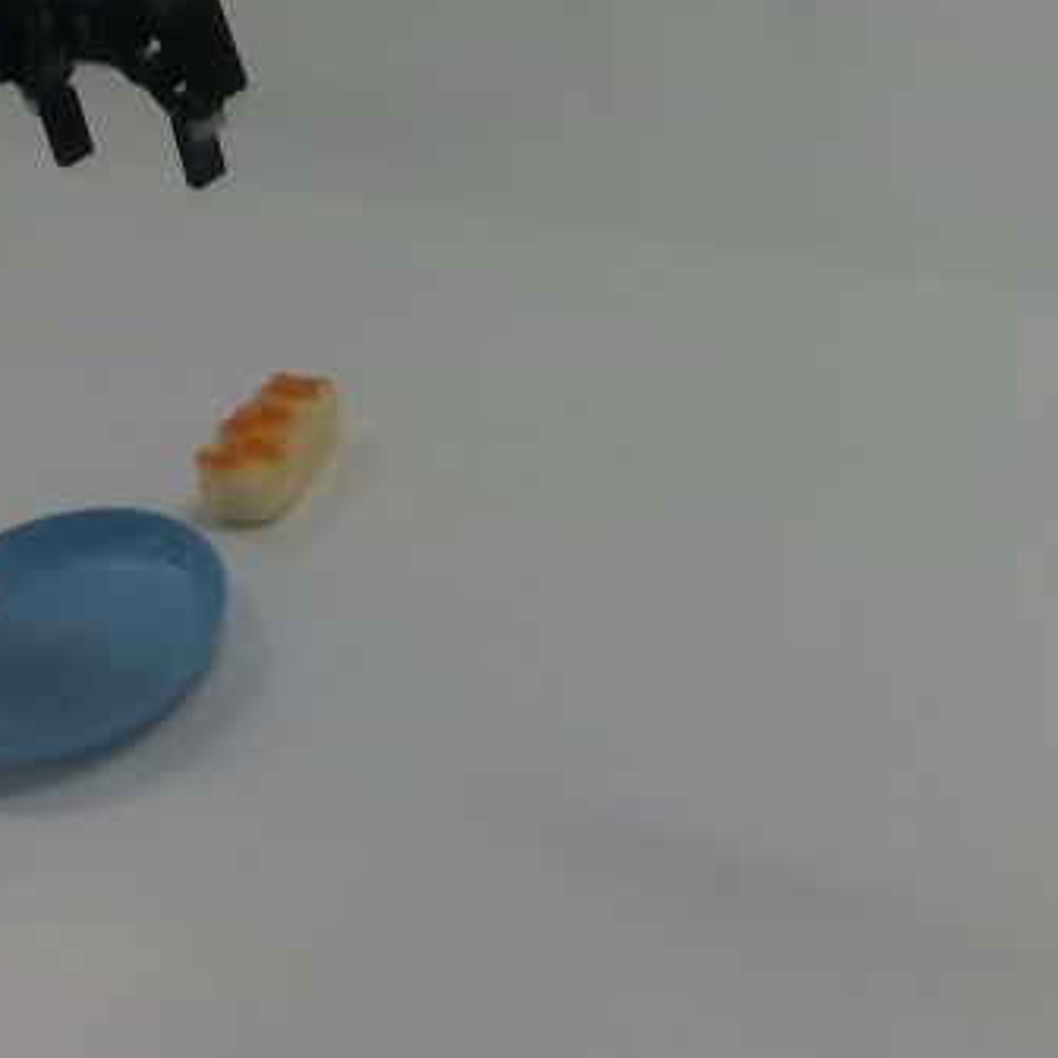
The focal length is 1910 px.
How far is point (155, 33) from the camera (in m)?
0.911
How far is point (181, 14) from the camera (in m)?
0.862
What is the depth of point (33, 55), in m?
0.925
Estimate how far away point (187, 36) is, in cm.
86.6
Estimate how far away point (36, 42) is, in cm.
91.8
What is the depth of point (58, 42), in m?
0.918
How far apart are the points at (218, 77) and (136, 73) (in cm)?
3.8
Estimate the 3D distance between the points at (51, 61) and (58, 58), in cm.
0.5
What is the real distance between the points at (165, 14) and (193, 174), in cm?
8.5
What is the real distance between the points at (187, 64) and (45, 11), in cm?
8.0
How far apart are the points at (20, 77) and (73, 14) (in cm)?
8.3
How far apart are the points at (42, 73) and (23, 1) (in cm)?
3.6
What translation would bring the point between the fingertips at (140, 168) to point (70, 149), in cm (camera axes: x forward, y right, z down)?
1.8, -3.9, -1.1
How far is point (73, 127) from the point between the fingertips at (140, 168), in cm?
4.6
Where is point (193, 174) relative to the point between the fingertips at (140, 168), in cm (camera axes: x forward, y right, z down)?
-3.8, 3.3, 0.6
